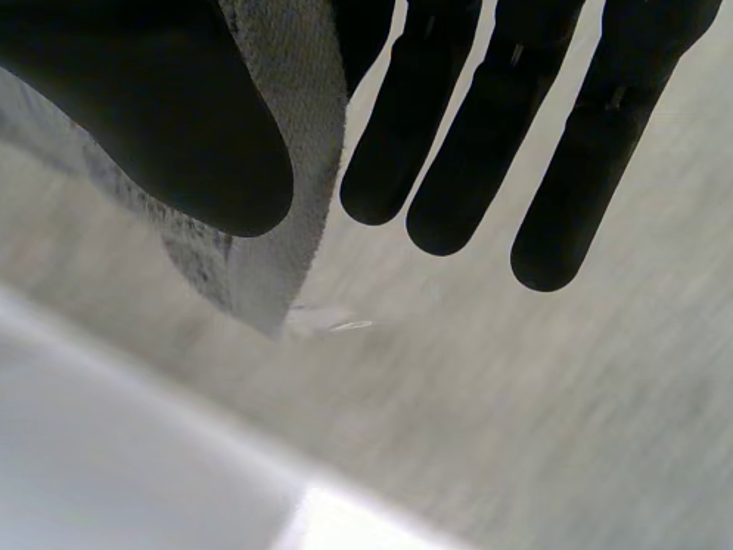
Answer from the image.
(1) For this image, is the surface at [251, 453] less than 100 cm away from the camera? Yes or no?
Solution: Yes.
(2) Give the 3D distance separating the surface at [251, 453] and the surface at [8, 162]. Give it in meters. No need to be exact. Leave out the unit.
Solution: 0.42
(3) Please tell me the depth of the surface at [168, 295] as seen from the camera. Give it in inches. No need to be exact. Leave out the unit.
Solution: 25
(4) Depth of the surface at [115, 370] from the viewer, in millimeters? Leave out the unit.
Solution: 638
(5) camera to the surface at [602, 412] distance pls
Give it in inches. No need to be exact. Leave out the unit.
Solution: 24
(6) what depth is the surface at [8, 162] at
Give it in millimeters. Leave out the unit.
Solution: 640
